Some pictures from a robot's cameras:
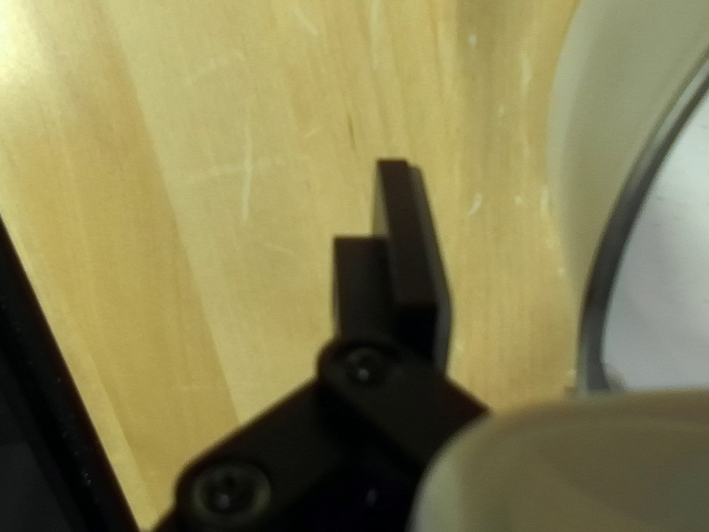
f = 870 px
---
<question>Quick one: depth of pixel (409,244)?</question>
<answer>Roughly 120 mm from the viewpoint.</answer>
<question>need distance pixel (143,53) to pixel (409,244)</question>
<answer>That's roughly 102 mm.</answer>
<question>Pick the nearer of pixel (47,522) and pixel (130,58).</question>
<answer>Going with pixel (130,58).</answer>
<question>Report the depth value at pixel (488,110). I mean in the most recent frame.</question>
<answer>The camera is 209 mm from pixel (488,110).</answer>
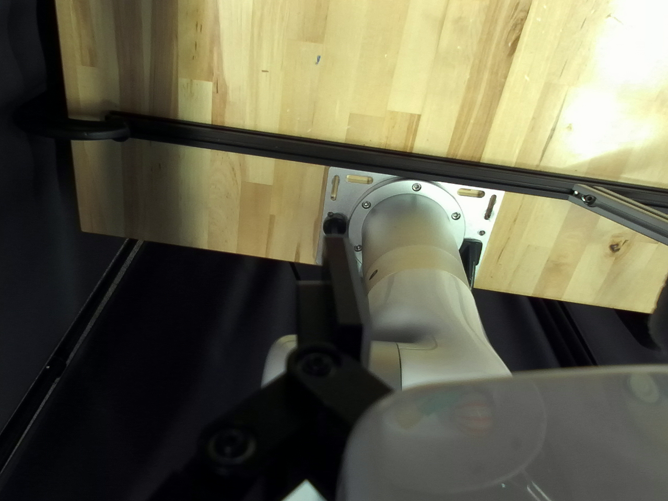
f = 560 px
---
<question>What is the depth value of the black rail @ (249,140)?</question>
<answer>Roughly 575 mm.</answer>
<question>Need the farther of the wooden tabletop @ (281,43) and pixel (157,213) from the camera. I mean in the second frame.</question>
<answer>Pixel (157,213) lies farther out.</answer>
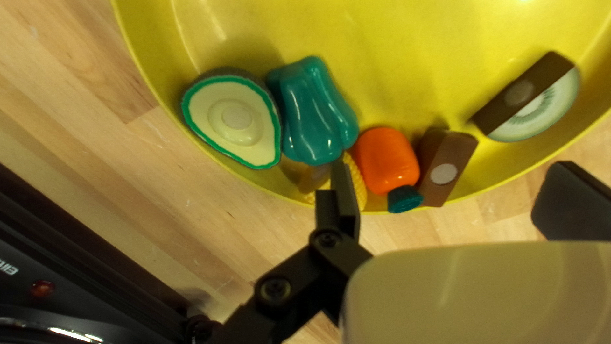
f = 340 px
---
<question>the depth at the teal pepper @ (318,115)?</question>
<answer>The camera is 179 mm from the teal pepper @ (318,115).</answer>
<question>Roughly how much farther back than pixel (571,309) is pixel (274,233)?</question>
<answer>The gap is 212 mm.</answer>
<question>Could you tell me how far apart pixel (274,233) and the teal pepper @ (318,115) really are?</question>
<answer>They're about 129 mm apart.</answer>
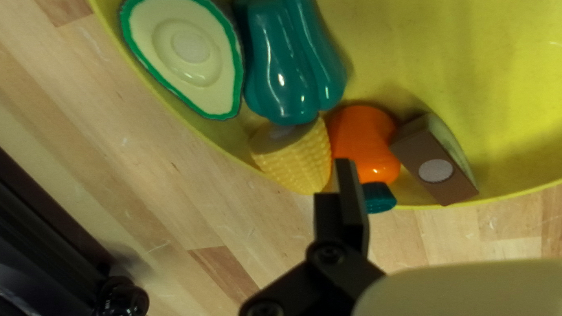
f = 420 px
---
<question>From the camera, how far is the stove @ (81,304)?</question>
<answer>About 296 mm.</answer>
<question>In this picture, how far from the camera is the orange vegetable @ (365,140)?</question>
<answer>190 mm, roughly.</answer>
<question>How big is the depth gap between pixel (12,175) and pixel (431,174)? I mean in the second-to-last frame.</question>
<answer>The gap is 36 mm.</answer>
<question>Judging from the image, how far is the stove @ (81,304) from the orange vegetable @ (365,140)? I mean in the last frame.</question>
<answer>Approximately 235 mm.</answer>
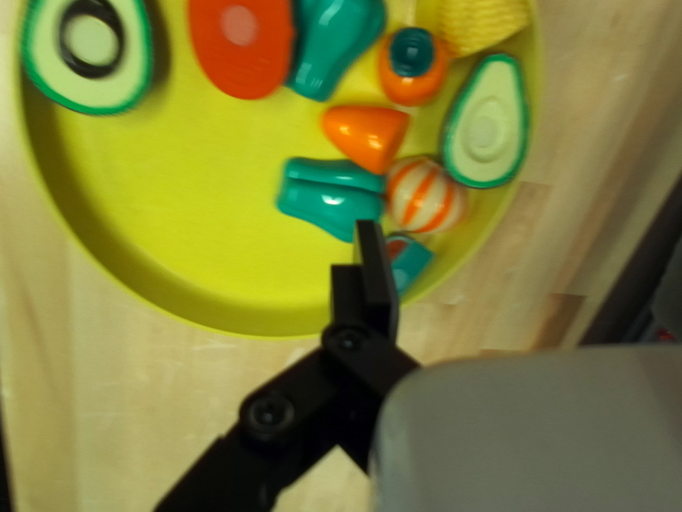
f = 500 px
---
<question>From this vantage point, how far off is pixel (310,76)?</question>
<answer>That's 233 mm.</answer>
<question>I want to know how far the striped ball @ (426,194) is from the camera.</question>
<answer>The camera is 272 mm from the striped ball @ (426,194).</answer>
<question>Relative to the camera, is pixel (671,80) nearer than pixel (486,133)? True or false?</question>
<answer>False</answer>
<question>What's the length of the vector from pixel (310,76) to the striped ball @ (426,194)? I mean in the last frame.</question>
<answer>87 mm</answer>
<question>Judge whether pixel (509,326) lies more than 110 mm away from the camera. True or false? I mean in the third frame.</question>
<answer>False</answer>
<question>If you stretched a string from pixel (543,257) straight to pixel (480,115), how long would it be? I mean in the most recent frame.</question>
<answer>I'd say 136 mm.</answer>
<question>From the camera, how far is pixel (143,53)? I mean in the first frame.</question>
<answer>I'd say 193 mm.</answer>
